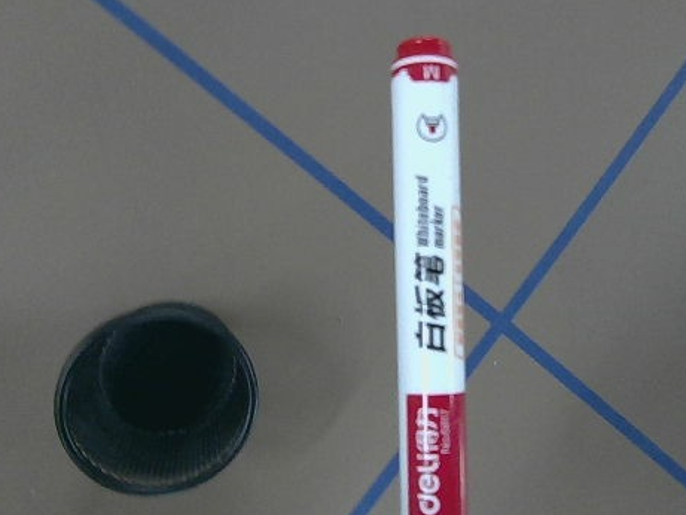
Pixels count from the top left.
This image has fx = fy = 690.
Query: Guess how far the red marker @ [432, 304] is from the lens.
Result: Maybe 14.7 centimeters.
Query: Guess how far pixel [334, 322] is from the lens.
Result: Maybe 45.9 centimeters.
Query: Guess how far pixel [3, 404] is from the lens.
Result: Maybe 42.5 centimeters.
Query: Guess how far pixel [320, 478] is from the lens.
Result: Maybe 45.8 centimeters.
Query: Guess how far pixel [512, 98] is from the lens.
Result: Maybe 47.9 centimeters.
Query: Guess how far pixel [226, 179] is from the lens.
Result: Maybe 44.8 centimeters.
